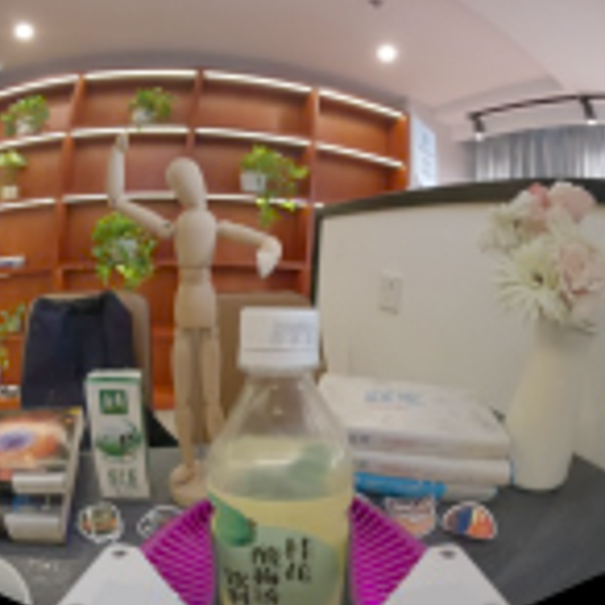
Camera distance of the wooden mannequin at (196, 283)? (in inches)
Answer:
12.0
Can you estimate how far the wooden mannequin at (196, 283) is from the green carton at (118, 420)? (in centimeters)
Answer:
14.6
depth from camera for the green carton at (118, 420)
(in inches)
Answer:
11.3
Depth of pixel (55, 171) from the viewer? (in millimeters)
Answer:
1872
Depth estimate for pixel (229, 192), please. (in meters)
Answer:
2.314
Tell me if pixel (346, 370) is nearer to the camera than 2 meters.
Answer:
Yes.
